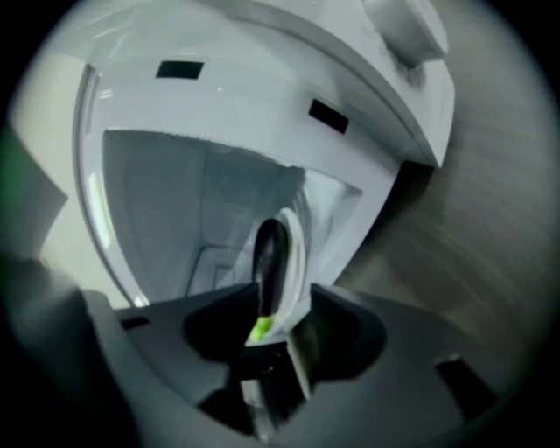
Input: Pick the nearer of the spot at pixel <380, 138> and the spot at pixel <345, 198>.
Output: The spot at pixel <380, 138>
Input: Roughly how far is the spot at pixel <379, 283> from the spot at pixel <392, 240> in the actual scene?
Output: 44mm
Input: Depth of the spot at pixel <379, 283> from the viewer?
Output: 103mm
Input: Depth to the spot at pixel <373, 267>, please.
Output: 114mm
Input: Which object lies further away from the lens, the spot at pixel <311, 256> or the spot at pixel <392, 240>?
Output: The spot at pixel <311, 256>
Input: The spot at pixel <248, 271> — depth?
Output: 347mm
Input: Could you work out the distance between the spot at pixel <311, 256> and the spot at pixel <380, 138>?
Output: 124mm
